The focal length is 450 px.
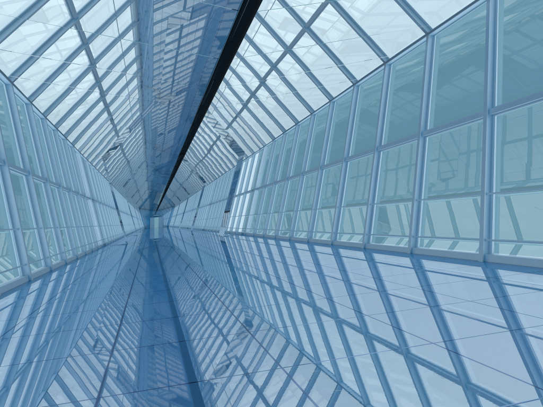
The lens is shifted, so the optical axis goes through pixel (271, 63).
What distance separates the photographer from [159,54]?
8.19 metres

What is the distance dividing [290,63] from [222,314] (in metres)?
5.78

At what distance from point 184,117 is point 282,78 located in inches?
144

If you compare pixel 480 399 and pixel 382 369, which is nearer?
pixel 480 399

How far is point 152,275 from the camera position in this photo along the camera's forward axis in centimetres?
777

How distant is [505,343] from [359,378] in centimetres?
106

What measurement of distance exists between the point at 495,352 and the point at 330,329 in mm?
1209

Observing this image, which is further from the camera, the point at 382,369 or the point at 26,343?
the point at 26,343

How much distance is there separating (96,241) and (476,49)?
42577 mm

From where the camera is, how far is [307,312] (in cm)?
402

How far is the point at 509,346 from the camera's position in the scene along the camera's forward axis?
2.71 metres

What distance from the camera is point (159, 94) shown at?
35.0 ft

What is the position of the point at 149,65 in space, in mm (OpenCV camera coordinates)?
(-2395, 45, 8837)

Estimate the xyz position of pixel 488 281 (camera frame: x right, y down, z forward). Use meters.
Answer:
(2.38, 2.39, 4.94)

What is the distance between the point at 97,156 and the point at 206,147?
746 cm

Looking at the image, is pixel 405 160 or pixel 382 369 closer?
pixel 382 369

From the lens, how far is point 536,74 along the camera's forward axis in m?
48.8

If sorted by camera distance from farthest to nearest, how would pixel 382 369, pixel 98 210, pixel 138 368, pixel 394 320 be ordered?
pixel 98 210, pixel 394 320, pixel 138 368, pixel 382 369

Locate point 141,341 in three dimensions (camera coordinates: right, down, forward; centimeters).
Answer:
(-100, 214, 347)

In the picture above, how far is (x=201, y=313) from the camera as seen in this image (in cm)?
433

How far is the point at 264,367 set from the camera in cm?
266

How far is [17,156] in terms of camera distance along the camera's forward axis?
22867 mm

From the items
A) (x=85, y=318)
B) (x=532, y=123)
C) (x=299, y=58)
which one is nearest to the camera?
(x=85, y=318)
